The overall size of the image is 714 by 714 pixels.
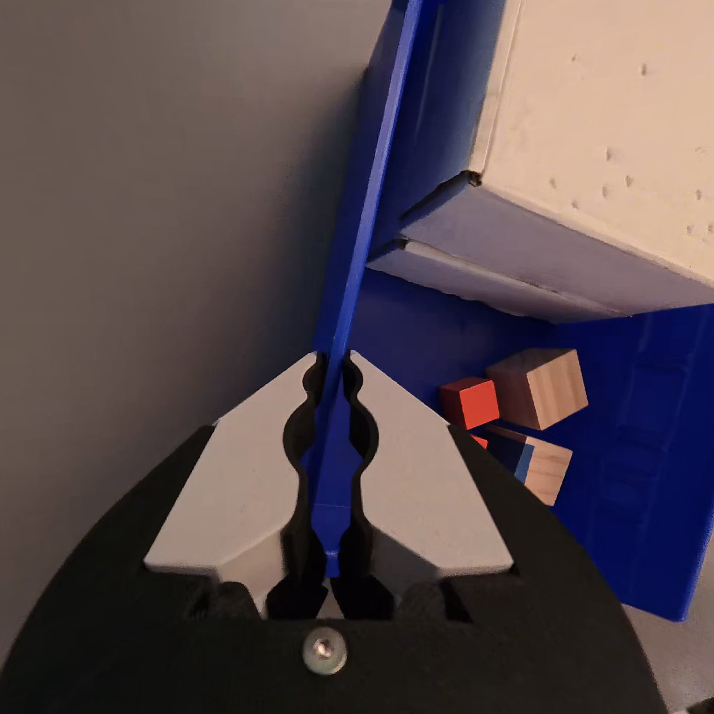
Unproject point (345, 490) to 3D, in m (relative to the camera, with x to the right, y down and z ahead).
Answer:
(-0.008, 0.085, 0.228)

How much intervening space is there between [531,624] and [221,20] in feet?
0.904

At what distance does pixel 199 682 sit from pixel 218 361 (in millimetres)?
180

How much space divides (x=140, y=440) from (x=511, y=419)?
226mm

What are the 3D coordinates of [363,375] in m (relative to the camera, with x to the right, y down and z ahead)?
(0.001, 0.007, 0.116)

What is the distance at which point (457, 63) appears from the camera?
0.496 ft

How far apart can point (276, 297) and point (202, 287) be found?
0.040m

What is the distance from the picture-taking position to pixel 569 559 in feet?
0.211

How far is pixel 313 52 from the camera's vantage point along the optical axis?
22.2 centimetres

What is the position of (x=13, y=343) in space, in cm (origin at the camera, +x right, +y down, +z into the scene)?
(-16.8, -0.5, 17.6)

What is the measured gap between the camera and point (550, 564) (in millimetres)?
63

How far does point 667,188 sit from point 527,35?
3.16 inches

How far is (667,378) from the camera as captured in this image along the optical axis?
0.223 m

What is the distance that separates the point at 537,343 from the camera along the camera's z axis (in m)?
0.278

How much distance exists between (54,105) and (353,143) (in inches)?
5.65

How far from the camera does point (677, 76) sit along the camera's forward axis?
0.158 m

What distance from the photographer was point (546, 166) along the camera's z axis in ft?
0.459

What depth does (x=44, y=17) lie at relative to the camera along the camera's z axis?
179 mm
